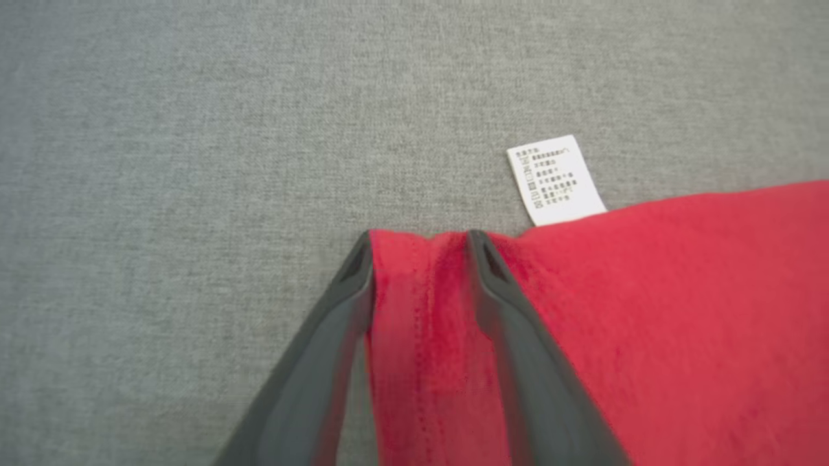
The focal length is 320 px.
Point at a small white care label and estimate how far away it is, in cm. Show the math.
Location: (556, 178)
Endpoints: (542, 140), (569, 220)
Apparent size = √((569 − 542)² + (220 − 140)²) = 84 px
Physical size ≈ 2.9 cm
Depth = focal length × physical size ÷ apparent size = 320 × 2.9 ÷ 84 = 11.0 cm
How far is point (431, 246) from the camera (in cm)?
10.1
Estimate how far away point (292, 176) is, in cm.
10.5
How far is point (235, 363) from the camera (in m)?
0.091
